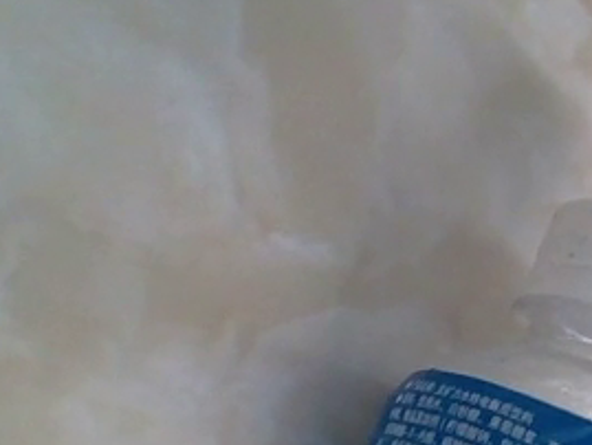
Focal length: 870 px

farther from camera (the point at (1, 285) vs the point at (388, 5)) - the point at (388, 5)
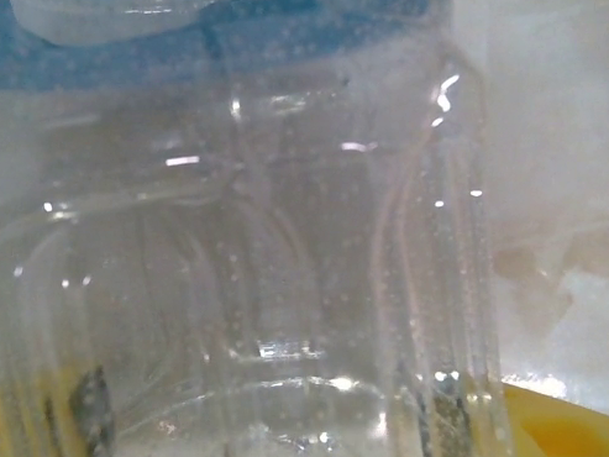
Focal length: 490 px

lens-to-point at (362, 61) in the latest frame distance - 97 millimetres
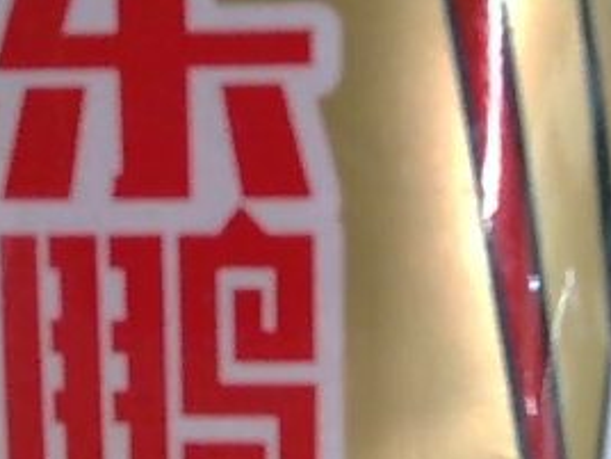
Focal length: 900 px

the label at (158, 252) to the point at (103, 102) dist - 10 millimetres
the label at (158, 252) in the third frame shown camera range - 54 millimetres
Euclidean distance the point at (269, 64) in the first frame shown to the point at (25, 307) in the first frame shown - 61 millimetres
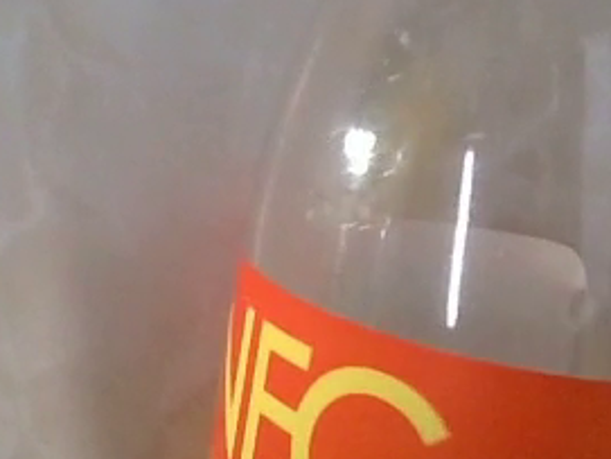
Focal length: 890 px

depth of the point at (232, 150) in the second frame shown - 94 millimetres
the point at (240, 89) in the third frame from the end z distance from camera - 94 millimetres
